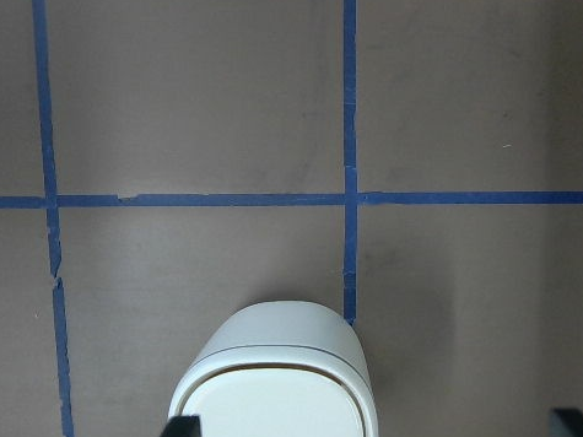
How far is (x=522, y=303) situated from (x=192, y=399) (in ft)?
0.906

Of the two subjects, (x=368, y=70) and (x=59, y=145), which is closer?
(x=368, y=70)

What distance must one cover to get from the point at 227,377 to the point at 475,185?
24.4 cm

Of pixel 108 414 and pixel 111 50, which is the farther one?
pixel 108 414

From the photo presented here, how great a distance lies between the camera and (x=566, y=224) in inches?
17.47

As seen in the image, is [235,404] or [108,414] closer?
[235,404]

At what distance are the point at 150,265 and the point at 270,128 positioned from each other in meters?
0.151

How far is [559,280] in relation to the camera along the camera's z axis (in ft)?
1.481

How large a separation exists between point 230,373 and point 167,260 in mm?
160

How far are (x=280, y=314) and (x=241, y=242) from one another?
0.254 ft

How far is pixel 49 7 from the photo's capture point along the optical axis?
0.448 m

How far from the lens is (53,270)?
484 mm

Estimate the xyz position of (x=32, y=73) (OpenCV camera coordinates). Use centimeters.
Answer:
(-20.2, -11.4, 45.8)

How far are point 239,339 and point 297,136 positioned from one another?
166mm

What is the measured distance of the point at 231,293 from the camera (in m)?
0.476

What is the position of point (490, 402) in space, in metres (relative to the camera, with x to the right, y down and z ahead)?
(0.169, 0.156, 0.472)

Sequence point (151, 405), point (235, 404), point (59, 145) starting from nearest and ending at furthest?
1. point (235, 404)
2. point (59, 145)
3. point (151, 405)

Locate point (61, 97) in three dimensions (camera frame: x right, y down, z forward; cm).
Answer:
(-18.0, -9.5, 45.9)

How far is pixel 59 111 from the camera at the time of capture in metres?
0.461

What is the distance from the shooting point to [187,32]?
0.444 meters

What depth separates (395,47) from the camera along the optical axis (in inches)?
17.04

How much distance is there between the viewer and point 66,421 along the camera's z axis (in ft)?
1.659

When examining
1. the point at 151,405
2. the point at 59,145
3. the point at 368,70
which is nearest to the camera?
the point at 368,70
